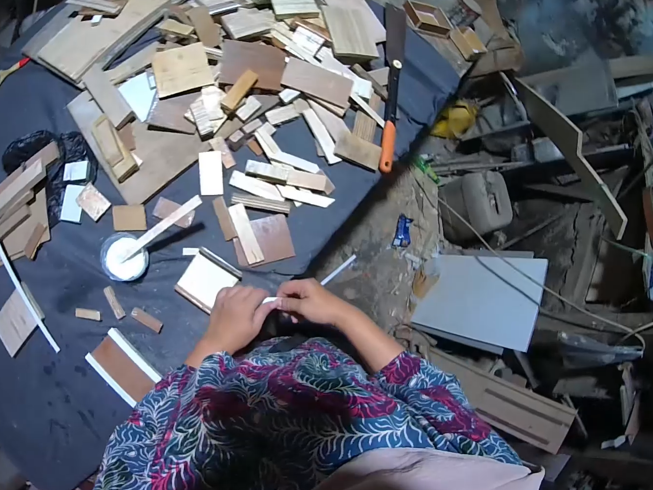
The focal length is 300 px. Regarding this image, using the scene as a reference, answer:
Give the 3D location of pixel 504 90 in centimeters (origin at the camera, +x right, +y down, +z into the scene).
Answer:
(115.5, -91.9, 145.1)

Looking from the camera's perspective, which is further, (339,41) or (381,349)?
(339,41)

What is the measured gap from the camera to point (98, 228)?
0.485m

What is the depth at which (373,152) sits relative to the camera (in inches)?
26.22

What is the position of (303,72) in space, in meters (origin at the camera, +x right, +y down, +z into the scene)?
(-0.040, -0.386, 0.593)

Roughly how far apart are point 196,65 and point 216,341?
539 mm

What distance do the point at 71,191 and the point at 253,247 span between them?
1.375 feet

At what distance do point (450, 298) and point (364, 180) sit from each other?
0.897 metres

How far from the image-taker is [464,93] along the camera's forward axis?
60.03 inches

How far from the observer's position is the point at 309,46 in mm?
598

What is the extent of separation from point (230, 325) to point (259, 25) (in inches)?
25.62

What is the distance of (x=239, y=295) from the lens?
427 mm

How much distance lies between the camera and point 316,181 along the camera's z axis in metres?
0.611

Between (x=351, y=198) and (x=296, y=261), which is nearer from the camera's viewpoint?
(x=296, y=261)

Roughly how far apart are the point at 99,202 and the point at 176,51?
1.198 feet

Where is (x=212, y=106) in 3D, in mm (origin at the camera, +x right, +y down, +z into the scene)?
(-223, -281, 529)

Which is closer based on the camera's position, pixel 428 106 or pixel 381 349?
pixel 381 349

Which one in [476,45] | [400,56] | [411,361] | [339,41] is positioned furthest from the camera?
[476,45]

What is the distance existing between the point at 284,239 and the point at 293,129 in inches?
9.72

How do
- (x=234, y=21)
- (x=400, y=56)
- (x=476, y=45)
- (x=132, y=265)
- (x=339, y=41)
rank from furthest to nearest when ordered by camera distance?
(x=476, y=45)
(x=400, y=56)
(x=339, y=41)
(x=234, y=21)
(x=132, y=265)

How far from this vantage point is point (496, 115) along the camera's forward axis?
1.620 m

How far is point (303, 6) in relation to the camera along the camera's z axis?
59.1 centimetres

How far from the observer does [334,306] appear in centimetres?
43.3
